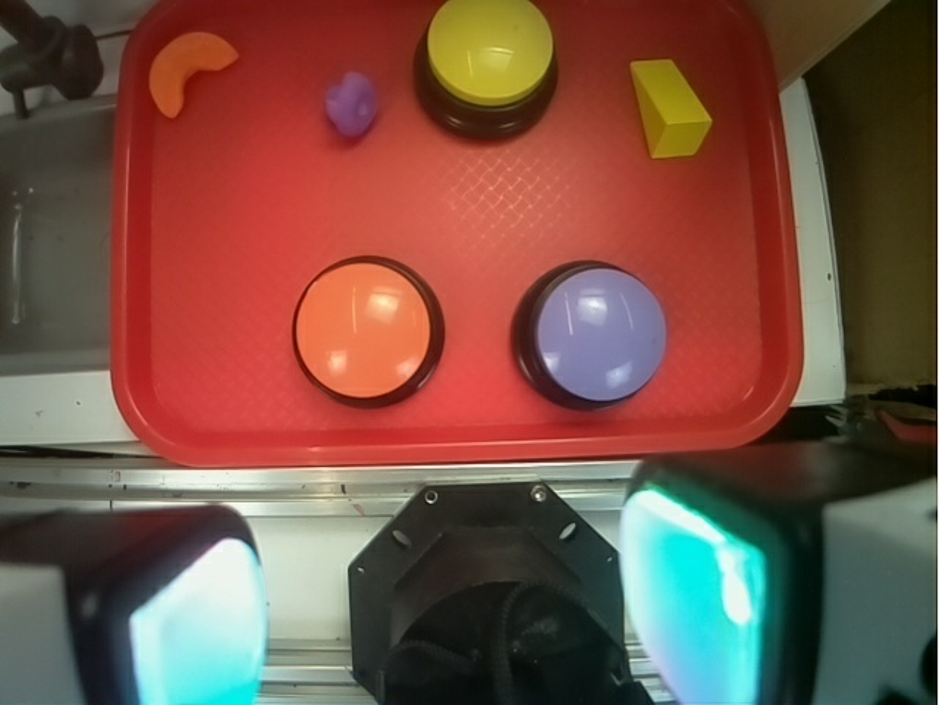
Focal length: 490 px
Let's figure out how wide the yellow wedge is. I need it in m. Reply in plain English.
The estimated width of the yellow wedge is 0.034 m.

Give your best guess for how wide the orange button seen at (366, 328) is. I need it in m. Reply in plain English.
For the orange button seen at (366, 328), the width is 0.078 m.

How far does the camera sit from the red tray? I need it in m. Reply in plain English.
Looking through the camera, the red tray is about 0.281 m away.

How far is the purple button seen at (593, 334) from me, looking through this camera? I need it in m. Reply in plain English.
The image puts the purple button seen at (593, 334) at a depth of 0.252 m.

